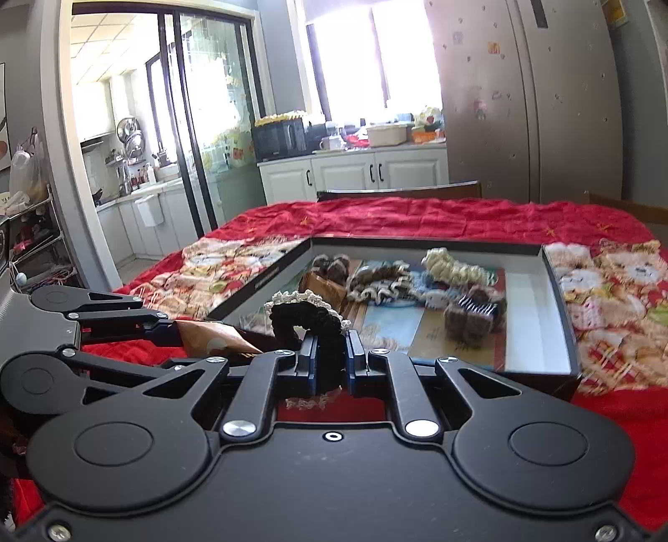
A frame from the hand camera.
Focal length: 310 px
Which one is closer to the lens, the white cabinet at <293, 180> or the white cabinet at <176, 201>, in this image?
The white cabinet at <293, 180>.
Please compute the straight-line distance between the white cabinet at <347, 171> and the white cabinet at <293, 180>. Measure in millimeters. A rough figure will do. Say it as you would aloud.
Four hundred eighteen millimetres.
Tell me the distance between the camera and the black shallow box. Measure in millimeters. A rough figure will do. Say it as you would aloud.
Two hundred ten millimetres.
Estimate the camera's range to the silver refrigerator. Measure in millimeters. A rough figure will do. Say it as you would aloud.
Nine hundred eighty-one millimetres.
